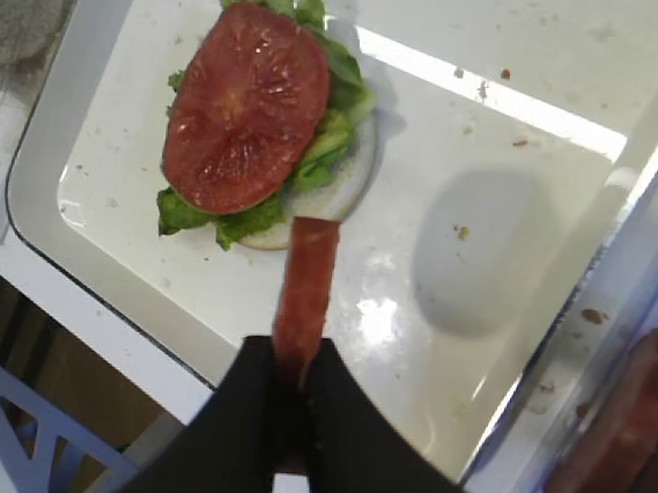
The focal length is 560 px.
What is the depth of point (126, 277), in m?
0.286
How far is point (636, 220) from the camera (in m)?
0.201
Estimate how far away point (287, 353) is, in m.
0.104
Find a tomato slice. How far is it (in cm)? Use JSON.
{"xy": [250, 103], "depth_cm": 21.7}
